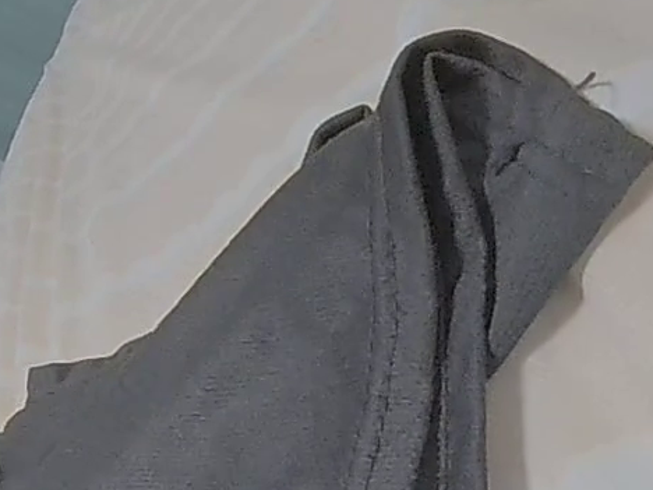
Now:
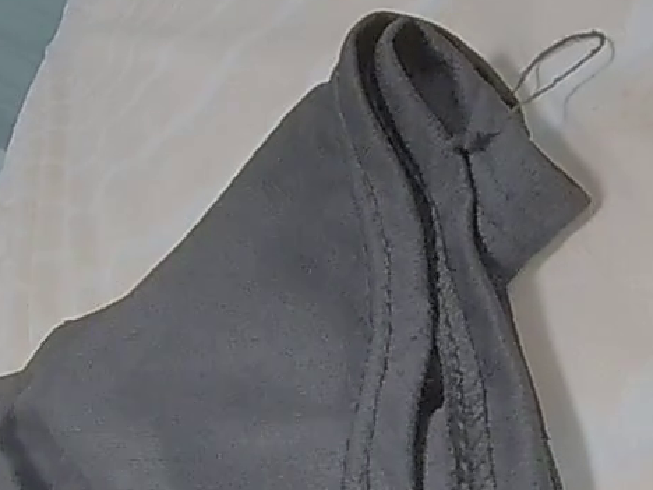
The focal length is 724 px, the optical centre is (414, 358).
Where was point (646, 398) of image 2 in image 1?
[582, 484]
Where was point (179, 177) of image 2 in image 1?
[165, 218]
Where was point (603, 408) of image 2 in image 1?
out of view
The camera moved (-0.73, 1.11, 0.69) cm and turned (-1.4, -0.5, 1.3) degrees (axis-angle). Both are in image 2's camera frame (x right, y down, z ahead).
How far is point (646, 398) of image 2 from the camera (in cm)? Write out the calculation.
Same point in image 1: (582, 484)
Lens distortion: small
Corrected for the turn = (582, 484) rotated by (1.4, 0.5, -1.3) degrees = (591, 462)
Shift in y = 462 − 398 = 64 px
Pixels from centre = 462 − 358 = 104 px
Depth = (focal length × move down − pixels from centre × move ahead) ÷ shift = (724 × 1.11 − 104 × 0.69) ÷ 64 = (803.64 − 71.76) ÷ 64 = 731.88 ÷ 64 = 11.4 cm
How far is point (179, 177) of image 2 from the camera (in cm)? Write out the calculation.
Same point in image 1: (165, 218)
Lens distortion: too large to triangulate
Depth ≈ 30.1 cm
